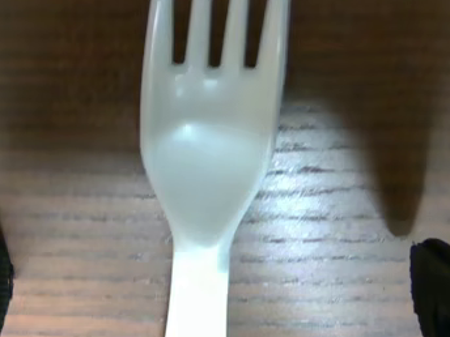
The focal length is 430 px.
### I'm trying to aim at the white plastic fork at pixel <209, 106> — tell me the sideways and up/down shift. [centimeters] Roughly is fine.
Slide 0 cm left and 4 cm up.

